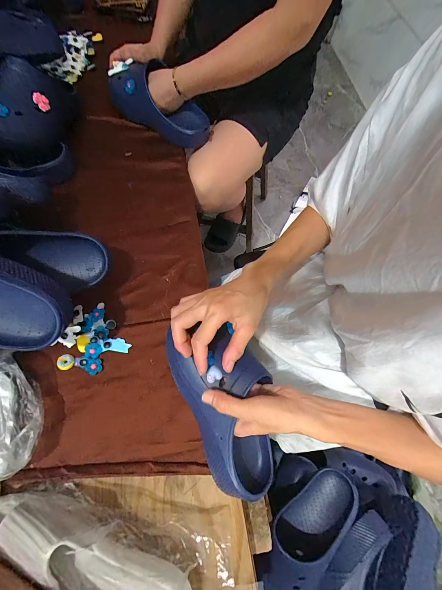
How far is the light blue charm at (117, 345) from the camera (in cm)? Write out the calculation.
Opposite edges: (99, 344), (131, 346)
Physical size ≈ 5.2 cm
Apparent size = √((131 - 99)² + (346 - 344)²) = 32 px
Focal length ≈ 250 px
Depth = focal length × physical size / apparent size = 250 × 5.2 / 32 = 40.6 cm
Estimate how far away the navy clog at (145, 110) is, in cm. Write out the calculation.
Opposite edges: (120, 62), (197, 148)
Physical size ≈ 25.1 cm
Apparent size = √((197 - 120)² + (148 - 62)²) = 115 px
Depth = focal length × physical size / apparent size = 250 × 25.1 / 115 = 54.6 cm
